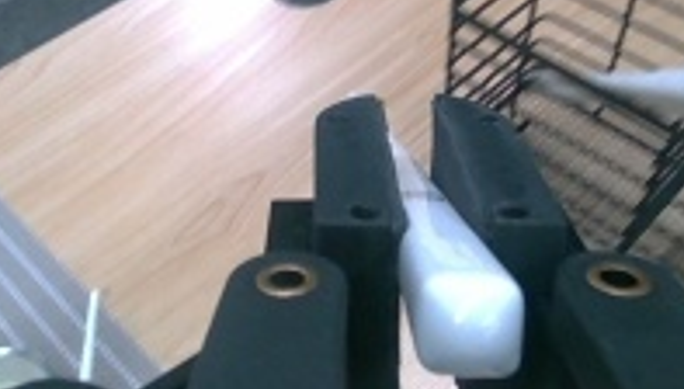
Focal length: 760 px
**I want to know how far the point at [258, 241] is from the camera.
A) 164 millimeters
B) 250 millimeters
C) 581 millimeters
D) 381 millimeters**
D)

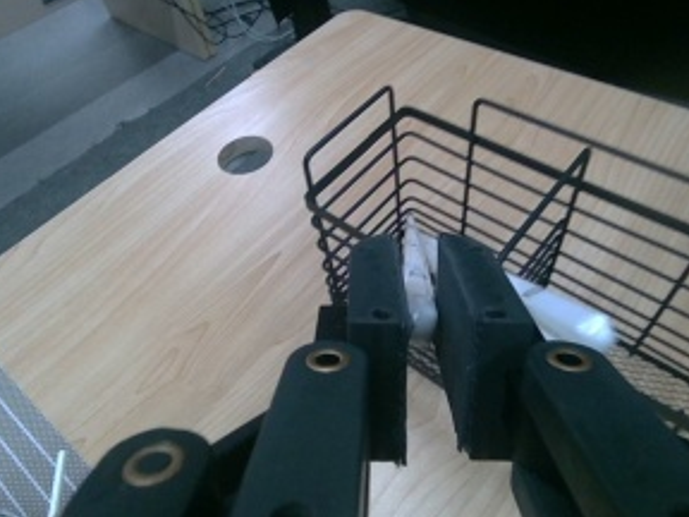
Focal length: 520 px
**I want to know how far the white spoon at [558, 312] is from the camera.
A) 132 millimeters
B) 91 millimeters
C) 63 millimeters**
B)

